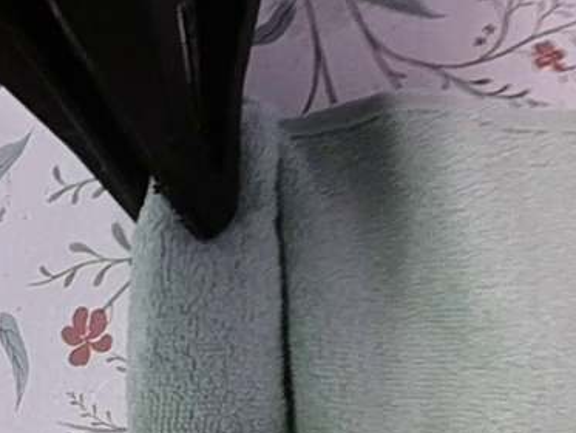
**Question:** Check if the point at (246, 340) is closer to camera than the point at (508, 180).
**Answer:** yes

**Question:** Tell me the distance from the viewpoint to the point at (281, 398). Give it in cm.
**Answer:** about 12.5 cm

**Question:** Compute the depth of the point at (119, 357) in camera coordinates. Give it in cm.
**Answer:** about 14.8 cm

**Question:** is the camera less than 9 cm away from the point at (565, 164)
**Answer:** no

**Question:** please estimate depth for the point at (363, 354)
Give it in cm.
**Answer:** about 13.2 cm

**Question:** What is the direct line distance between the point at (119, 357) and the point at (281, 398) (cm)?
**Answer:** about 5.4 cm

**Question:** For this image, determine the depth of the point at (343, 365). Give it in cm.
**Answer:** about 13.1 cm

